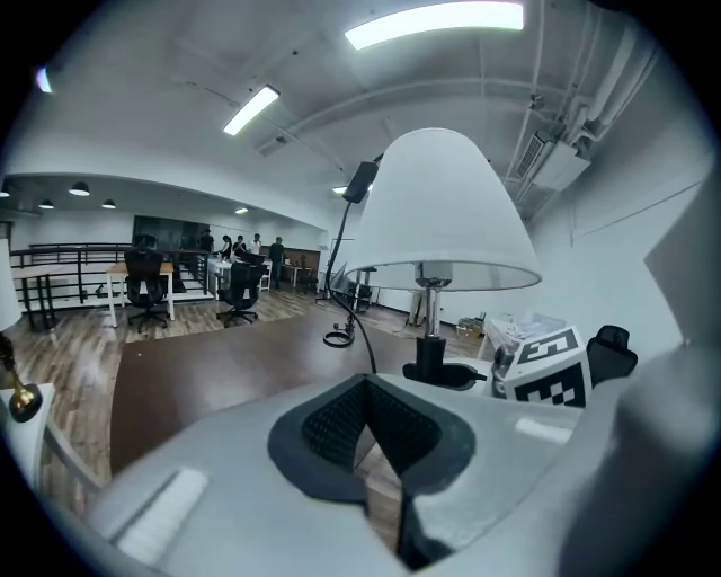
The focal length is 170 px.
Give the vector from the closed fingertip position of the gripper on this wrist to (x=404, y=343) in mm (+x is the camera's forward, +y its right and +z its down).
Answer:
(786, 225, 231)

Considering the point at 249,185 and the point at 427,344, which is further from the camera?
the point at 249,185

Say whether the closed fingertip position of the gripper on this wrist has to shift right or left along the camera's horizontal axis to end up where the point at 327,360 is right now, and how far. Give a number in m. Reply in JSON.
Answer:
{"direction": "left", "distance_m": 0.142}

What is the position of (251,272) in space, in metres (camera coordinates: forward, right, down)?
(1.920, -1.394, -0.243)

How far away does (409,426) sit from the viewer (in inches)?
2.63

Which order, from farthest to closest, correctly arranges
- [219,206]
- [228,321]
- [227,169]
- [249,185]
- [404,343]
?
[219,206], [249,185], [227,169], [228,321], [404,343]

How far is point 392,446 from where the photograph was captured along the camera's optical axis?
0.075 m

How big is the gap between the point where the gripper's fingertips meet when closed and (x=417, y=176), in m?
0.155

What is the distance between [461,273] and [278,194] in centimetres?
455.5

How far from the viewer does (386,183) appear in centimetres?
14.0

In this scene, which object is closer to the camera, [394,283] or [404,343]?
[394,283]

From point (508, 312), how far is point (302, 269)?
570.4 centimetres

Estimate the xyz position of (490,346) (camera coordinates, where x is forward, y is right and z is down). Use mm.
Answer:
(2052, 1845, 796)

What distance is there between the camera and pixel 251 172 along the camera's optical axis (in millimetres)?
2808

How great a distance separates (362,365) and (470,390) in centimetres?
53.6

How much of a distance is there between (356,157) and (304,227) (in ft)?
9.199

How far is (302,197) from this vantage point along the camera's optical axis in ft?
13.403

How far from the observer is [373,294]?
4.593 meters

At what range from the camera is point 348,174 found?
354.2 cm

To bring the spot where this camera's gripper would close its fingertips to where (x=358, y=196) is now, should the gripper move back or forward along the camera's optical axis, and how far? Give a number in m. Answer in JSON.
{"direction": "forward", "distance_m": 0.095}

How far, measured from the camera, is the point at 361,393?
96 mm

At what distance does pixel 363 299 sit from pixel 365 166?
4.146 meters

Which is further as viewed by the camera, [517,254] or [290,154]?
[290,154]

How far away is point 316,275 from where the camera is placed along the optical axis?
528.1 cm

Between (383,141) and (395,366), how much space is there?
3341mm

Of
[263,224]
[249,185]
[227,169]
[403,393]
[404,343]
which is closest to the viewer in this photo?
[403,393]

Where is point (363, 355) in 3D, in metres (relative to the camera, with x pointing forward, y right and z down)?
(0.699, 0.004, 0.274)
